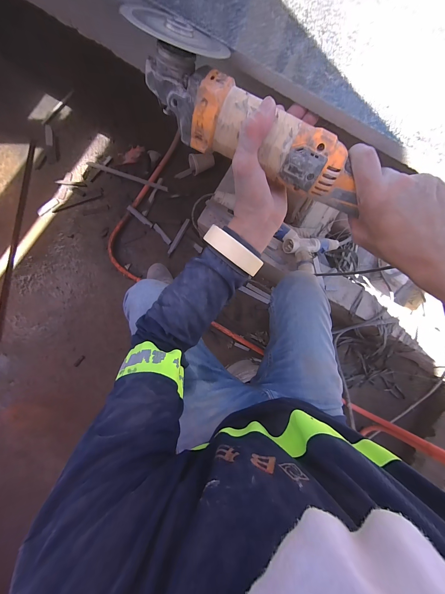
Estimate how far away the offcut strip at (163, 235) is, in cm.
97.8
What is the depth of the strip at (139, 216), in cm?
96.7
